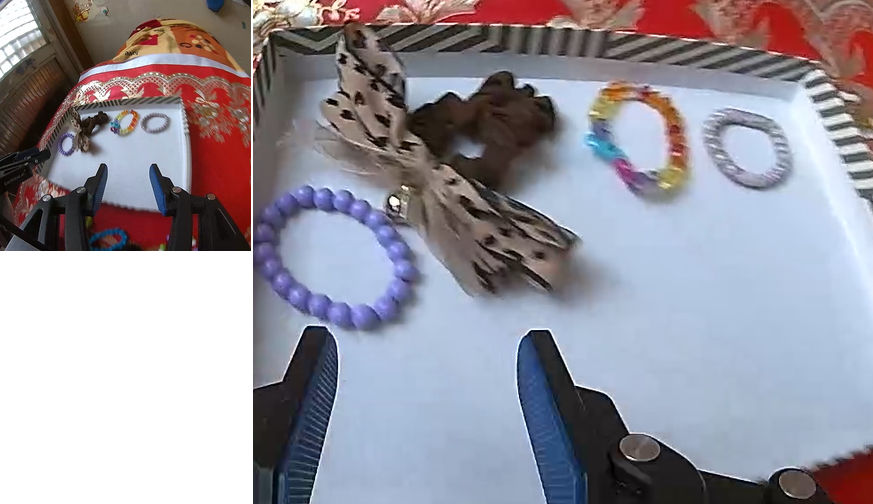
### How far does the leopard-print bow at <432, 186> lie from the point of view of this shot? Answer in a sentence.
The leopard-print bow at <432, 186> has a depth from the camera of 0.23 meters.

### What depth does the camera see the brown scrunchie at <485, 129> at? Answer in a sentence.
From where the picture was taken, the brown scrunchie at <485, 129> is about 0.25 meters away.

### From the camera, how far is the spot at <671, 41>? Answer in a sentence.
Relative to the camera, the spot at <671, 41> sits at a depth of 0.29 meters.

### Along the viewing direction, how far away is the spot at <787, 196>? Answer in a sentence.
The spot at <787, 196> appears at a camera distance of 0.30 meters.

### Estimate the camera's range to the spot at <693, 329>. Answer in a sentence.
In camera coordinates, the spot at <693, 329> has a depth of 0.24 meters.

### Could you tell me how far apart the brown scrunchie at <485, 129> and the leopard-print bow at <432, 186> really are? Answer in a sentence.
In the real scene, the brown scrunchie at <485, 129> and the leopard-print bow at <432, 186> are separated by 0.04 meters, point to point.

